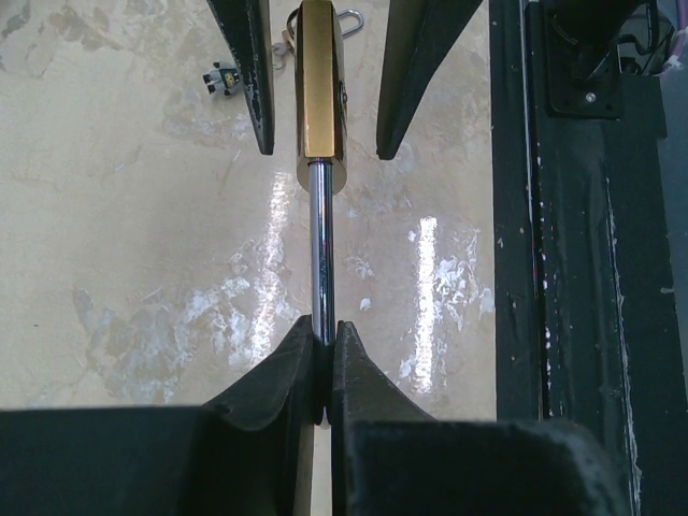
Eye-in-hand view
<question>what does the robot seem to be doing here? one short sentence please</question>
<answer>it seems to be handling a brass padlock, gripping it by its shiny metal shackle.</answer>
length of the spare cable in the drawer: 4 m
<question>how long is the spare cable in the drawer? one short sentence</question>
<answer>the spare cable in the drawer is 4 m long.</answer>
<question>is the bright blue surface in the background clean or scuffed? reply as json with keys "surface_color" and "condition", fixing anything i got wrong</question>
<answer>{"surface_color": "beige, not bright blue", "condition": "scuffed, with whitish patches"}</answer>
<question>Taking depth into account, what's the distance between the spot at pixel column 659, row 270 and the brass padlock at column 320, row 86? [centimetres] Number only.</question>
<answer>36.3</answer>
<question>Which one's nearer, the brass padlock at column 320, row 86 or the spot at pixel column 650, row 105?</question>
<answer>brass padlock at column 320, row 86</answer>
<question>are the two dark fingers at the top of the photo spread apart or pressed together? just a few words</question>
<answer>spread apart</answer>
